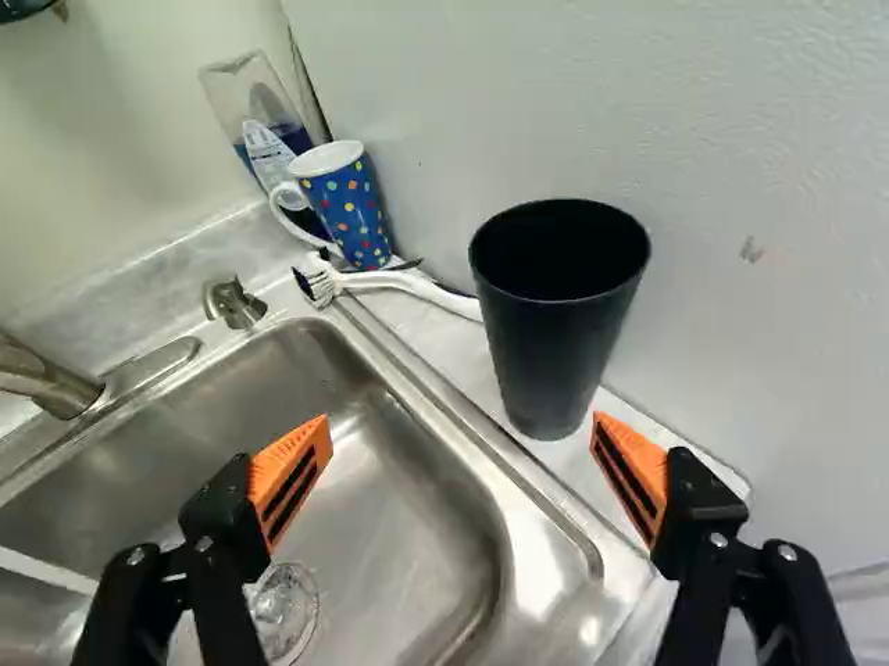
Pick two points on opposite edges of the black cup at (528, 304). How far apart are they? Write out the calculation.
Physical size ≈ 7.9 cm
Opposite edges: (476, 284), (615, 339)
Apparent size = √((615 − 476)² + (339 − 284)²) = 149 px
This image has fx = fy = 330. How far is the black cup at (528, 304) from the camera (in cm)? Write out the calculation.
Distance = focal length × physical size ÷ apparent size = 330 × 7.9 ÷ 149 = 17.5 cm
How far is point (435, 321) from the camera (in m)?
0.38
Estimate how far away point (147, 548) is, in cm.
10.4
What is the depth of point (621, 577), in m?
0.21
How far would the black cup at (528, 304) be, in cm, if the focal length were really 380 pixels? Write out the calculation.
Distance = focal length × physical size ÷ apparent size = 380 × 7.9 ÷ 149 = 20.1 cm
